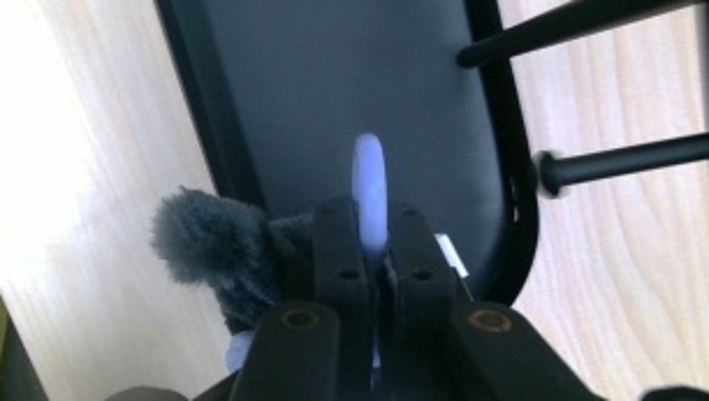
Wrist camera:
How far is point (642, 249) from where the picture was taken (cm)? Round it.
30 centimeters

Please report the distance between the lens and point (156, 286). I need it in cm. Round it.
28 centimeters

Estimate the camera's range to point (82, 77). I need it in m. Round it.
0.26 meters

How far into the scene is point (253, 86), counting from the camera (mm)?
265 millimeters

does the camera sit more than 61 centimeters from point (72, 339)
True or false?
false

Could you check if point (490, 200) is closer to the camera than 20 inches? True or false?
true

